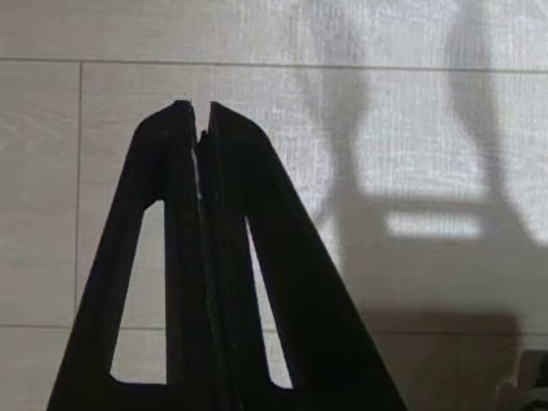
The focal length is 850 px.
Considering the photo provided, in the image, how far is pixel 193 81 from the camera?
0.623 meters

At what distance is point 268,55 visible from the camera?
0.635 metres

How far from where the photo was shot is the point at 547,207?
0.673m

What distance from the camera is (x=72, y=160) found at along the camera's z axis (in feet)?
1.996

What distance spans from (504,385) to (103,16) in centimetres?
40.2

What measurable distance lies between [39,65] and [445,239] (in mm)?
327

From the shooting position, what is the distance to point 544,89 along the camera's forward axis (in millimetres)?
673

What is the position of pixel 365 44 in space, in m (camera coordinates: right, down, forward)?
(0.065, -0.121, 0.648)

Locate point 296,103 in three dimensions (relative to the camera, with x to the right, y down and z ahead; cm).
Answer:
(1.4, -7.7, 63.9)

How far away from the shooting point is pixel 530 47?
26.41 inches

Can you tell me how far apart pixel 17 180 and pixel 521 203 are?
0.374m

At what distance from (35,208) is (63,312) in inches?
3.10

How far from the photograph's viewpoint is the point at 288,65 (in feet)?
2.092

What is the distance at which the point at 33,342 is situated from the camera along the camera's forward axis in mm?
603

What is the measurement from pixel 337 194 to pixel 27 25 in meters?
0.262

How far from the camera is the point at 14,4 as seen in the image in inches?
23.64

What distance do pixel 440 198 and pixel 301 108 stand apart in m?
0.123

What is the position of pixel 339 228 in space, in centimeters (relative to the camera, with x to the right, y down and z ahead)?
(4.5, 1.5, 64.5)
